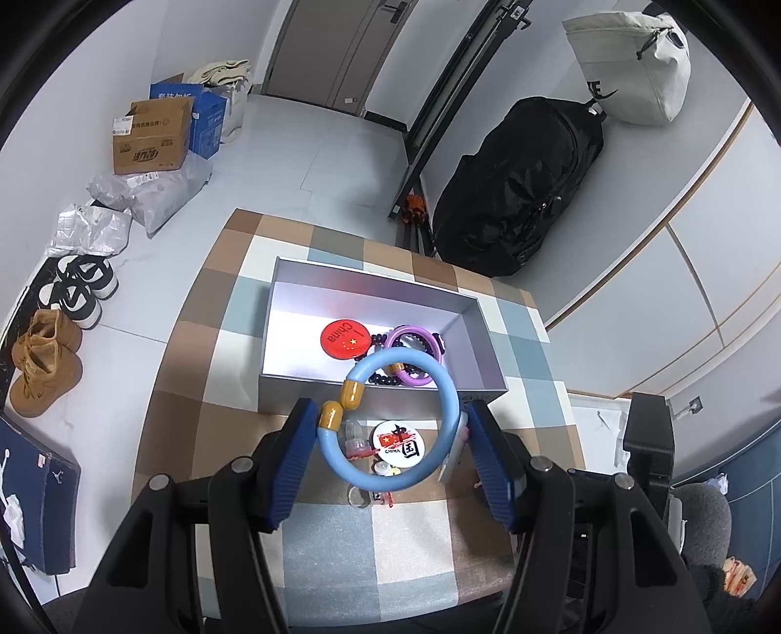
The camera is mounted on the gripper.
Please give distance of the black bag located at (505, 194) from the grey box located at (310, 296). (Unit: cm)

42.0 centimeters

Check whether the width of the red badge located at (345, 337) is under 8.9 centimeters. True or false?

true

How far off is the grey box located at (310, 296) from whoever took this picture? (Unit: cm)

24.0 centimeters

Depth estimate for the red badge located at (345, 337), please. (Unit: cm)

25.3 centimeters

